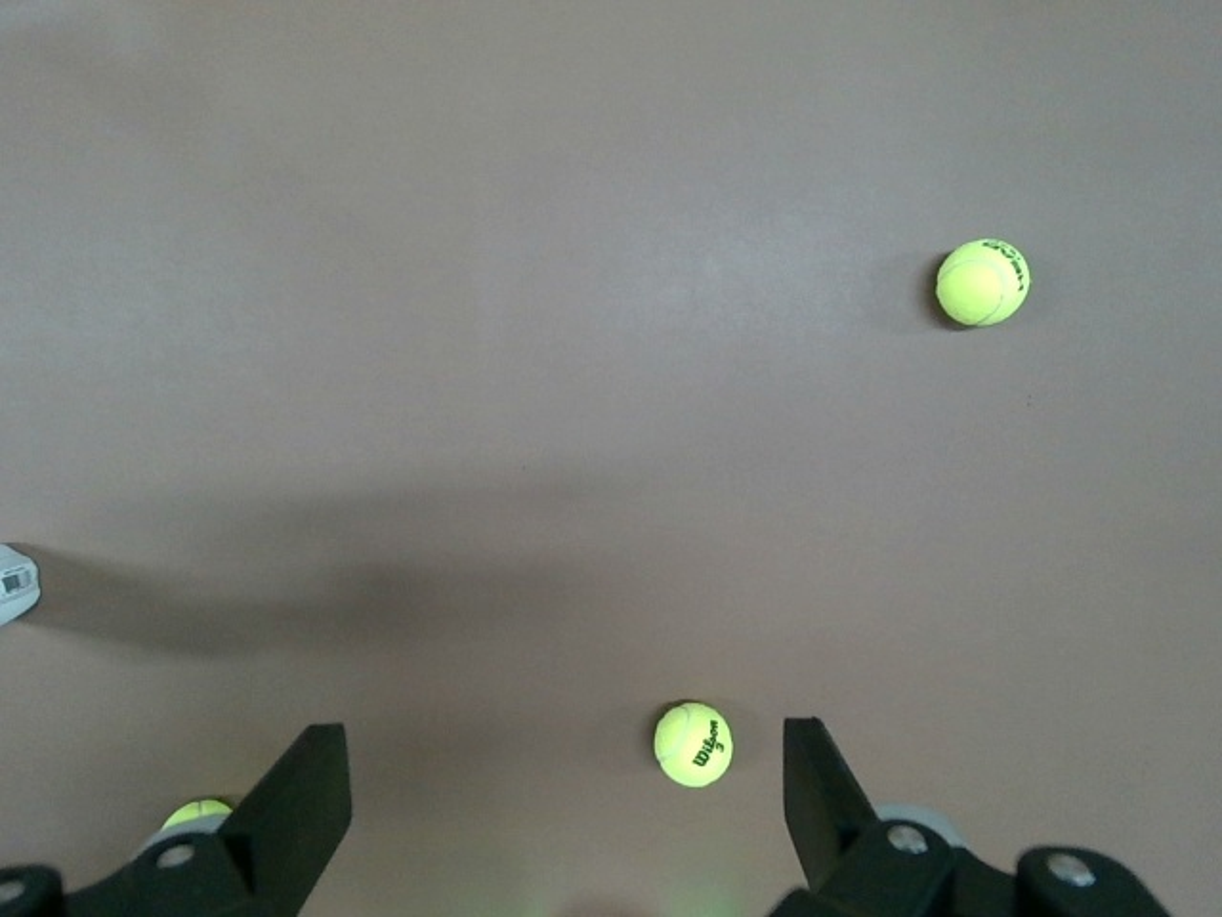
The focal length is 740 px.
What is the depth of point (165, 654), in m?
0.684
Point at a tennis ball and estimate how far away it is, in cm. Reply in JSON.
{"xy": [694, 746], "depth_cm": 62.1}
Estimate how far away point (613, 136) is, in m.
0.610
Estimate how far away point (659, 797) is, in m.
0.691
